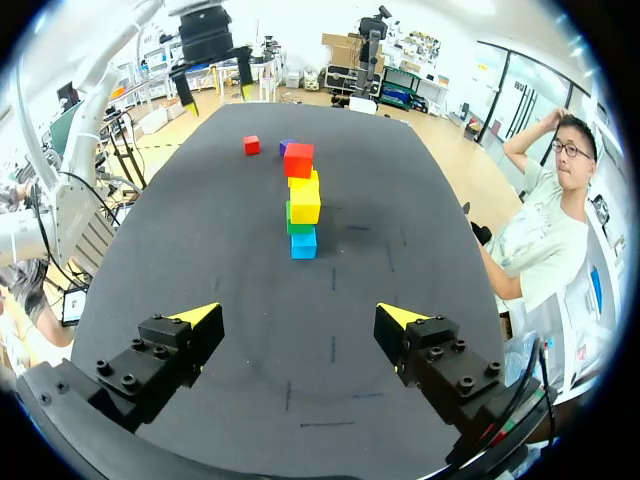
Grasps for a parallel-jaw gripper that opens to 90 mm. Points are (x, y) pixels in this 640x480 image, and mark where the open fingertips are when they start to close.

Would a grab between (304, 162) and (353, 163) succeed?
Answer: No

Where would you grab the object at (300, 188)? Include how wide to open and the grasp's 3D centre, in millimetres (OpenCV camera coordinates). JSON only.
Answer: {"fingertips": [[273, 178], [329, 177]], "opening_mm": 65, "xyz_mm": [-6, -63, 237]}

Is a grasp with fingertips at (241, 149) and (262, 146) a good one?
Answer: Yes

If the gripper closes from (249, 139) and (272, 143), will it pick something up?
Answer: No

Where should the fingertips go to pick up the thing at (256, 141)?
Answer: [[240, 150], [263, 146]]

